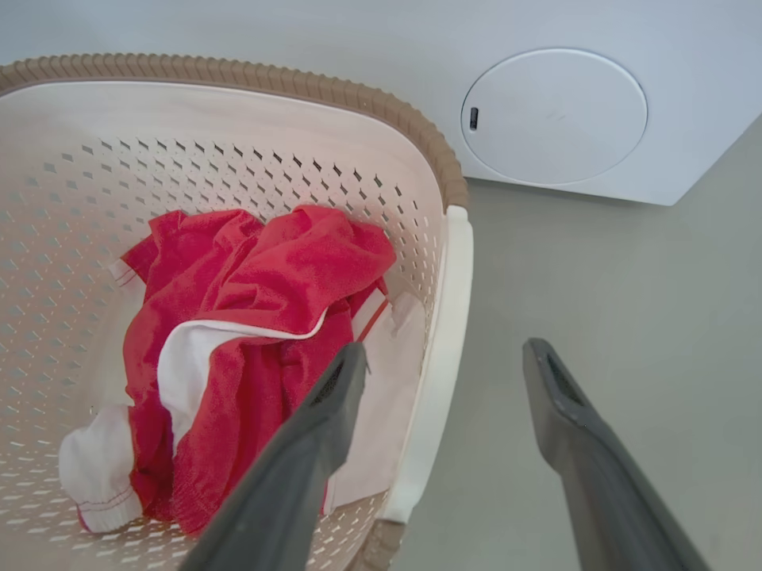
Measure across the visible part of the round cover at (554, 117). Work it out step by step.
Physical size ≈ 10.5 cm
Endpoints: (460, 117), (648, 117)
Apparent size = 648 - 460 = 188 px
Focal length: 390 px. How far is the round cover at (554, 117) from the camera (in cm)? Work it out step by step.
Distance from the camera = focal length * physical size / apparent size = 390 * 10.5 / 188 = 21.8 cm
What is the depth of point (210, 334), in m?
0.182
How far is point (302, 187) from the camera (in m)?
0.239
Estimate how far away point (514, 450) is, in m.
0.252
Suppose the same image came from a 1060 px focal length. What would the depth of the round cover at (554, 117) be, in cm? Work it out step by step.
Distance from the camera = focal length * physical size / apparent size = 1060 * 10.5 / 188 = 59.2 cm
